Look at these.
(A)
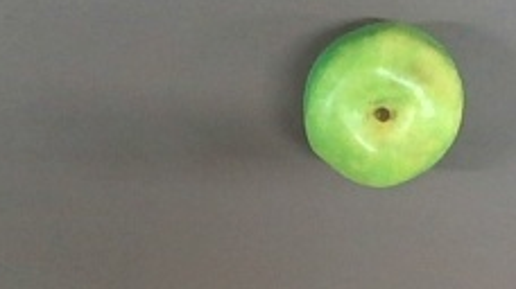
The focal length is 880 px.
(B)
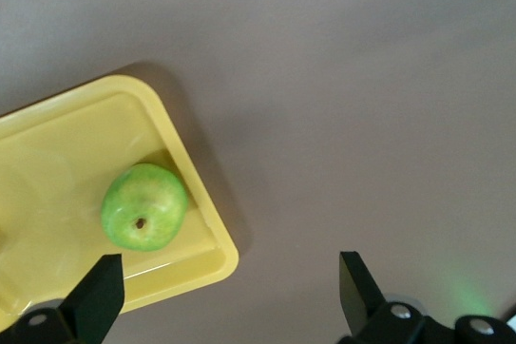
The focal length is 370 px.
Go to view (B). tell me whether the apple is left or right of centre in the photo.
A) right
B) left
B
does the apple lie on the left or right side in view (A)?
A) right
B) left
A
